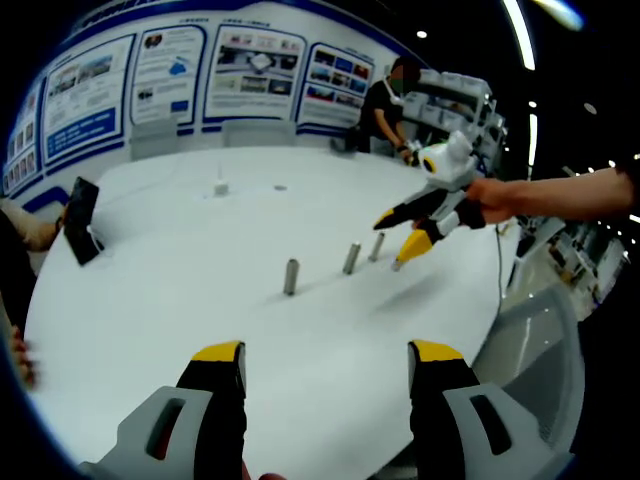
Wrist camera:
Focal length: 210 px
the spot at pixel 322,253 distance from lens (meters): 0.37
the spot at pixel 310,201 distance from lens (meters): 0.54
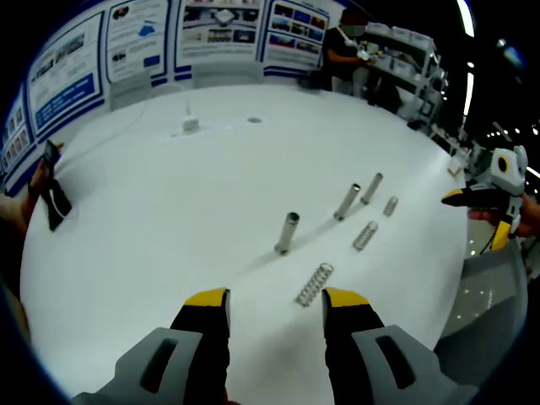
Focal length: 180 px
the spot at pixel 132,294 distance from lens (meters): 0.13
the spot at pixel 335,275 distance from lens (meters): 0.18
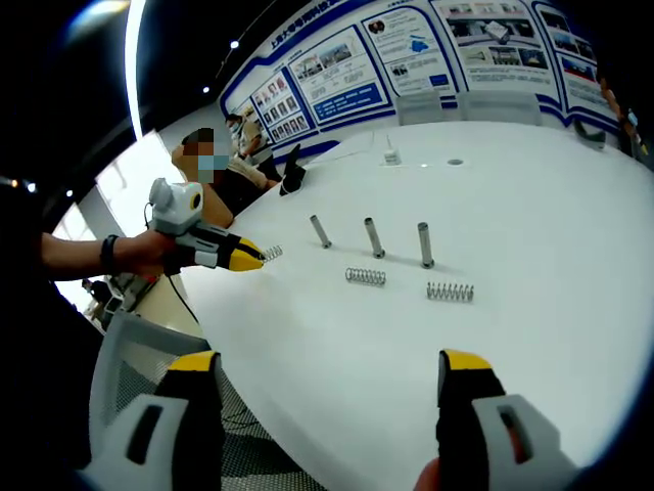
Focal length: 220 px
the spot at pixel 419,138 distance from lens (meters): 0.67
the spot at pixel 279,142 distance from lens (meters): 3.33
